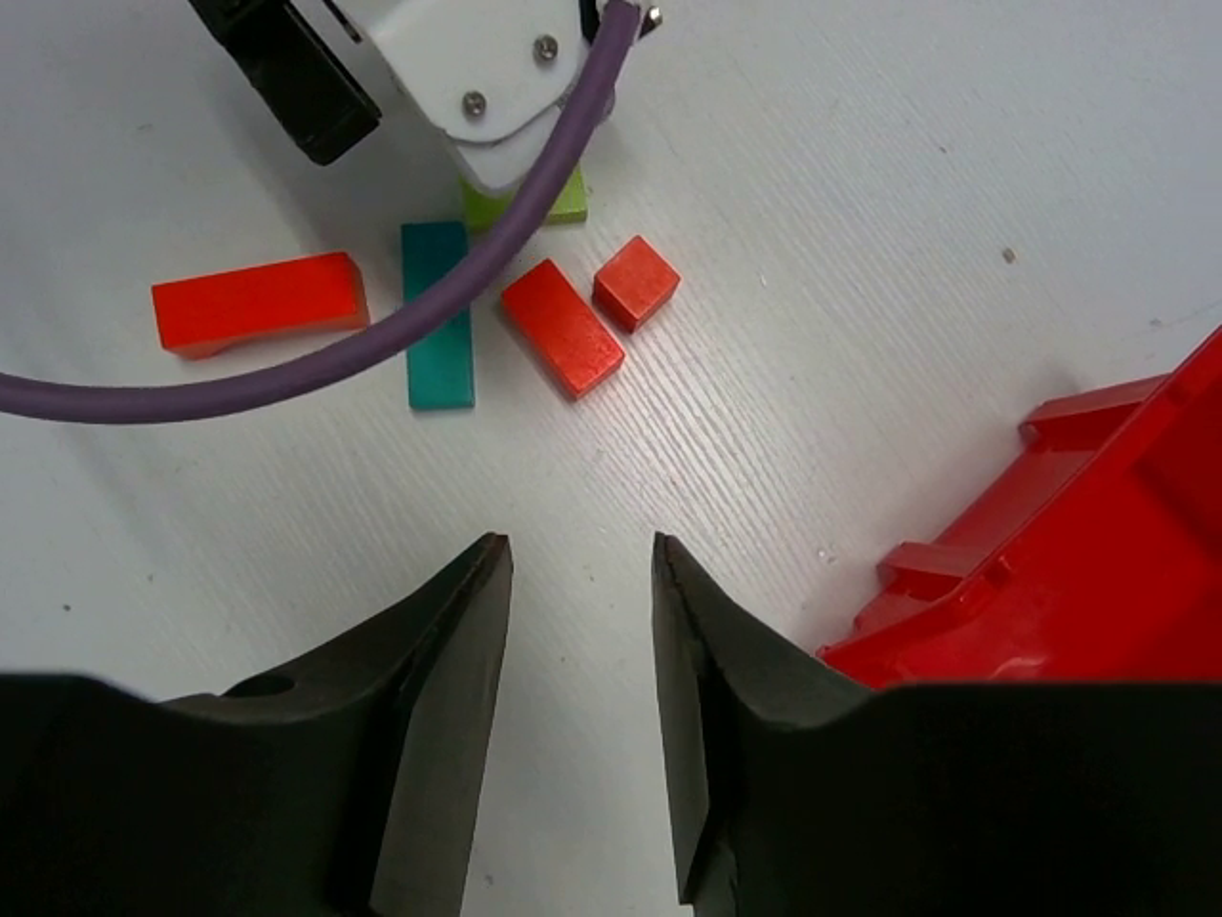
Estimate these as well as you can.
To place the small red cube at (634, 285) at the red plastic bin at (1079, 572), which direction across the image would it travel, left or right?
right
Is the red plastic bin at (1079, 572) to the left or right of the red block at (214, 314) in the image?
right
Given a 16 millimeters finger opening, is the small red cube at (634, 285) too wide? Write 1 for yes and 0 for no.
1
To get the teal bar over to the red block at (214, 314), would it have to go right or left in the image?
left
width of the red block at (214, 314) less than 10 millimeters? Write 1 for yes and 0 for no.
0
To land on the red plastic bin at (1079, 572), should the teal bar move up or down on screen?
down
